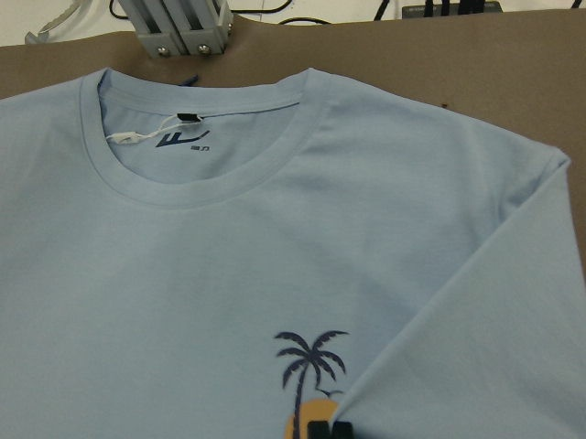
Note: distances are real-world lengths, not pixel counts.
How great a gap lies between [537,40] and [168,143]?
0.265m

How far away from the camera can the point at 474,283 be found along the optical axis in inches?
8.20

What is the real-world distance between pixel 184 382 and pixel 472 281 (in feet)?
0.527

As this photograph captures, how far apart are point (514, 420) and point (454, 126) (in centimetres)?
16.8

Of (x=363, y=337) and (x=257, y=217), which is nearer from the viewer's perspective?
(x=363, y=337)

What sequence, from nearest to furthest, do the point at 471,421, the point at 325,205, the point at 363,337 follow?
the point at 471,421
the point at 363,337
the point at 325,205

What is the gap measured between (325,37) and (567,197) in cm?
19.7

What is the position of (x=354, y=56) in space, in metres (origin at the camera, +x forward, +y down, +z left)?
(0.308, -0.118, -0.044)

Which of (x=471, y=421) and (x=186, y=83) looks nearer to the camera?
(x=471, y=421)

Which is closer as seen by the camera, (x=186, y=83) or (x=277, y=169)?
(x=277, y=169)

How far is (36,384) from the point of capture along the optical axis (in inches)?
9.62

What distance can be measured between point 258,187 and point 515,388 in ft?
0.584

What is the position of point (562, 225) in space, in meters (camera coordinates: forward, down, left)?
(0.231, 0.004, -0.147)

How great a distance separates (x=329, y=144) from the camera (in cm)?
27.9

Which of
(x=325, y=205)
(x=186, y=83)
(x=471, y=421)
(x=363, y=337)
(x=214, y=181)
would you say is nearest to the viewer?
(x=471, y=421)

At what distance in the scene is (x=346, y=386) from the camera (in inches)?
8.55

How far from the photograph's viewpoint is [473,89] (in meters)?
0.281

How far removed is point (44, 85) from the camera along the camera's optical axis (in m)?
0.349

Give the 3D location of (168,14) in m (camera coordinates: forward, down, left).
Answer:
(0.296, -0.143, 0.088)

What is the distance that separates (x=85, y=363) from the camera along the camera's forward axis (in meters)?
0.245

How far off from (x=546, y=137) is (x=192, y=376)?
25.1 cm

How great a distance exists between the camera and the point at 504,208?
0.780ft

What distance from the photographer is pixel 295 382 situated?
0.729 feet
